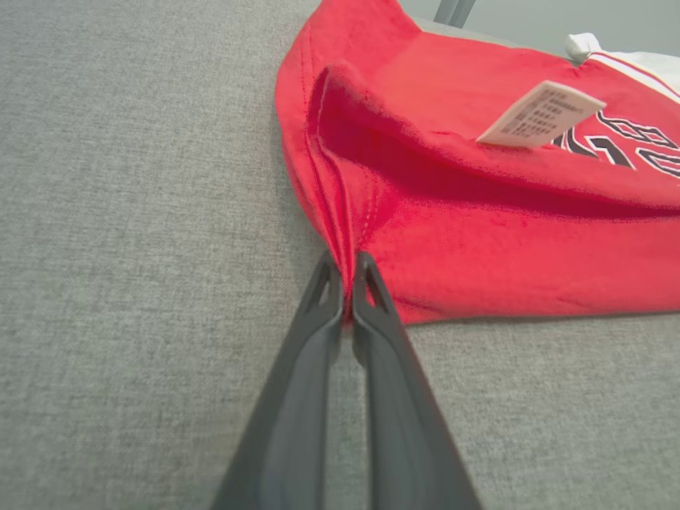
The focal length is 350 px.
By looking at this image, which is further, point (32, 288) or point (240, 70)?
point (240, 70)

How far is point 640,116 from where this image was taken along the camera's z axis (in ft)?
0.805

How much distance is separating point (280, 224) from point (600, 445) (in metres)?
0.129

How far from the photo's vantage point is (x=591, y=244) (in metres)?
0.148

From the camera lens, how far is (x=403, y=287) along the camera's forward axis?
11.6cm

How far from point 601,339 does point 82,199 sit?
7.59 inches

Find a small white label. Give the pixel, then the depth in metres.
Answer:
(542,113), 0.142 metres

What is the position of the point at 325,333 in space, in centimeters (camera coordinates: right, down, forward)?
(-0.3, 1.7, 7.3)

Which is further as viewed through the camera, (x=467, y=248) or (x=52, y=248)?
(x=467, y=248)

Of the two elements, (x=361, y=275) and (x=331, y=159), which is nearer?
(x=361, y=275)

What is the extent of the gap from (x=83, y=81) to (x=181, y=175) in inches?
2.75

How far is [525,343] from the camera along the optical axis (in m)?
0.121

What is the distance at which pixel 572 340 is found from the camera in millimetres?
126

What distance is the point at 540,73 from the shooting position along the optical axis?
241 mm

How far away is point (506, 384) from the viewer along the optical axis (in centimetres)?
11.3

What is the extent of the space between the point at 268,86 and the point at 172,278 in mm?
107

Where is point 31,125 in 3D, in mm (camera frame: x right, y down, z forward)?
(-117, -49, 122)

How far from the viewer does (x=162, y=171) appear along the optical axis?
12.3cm
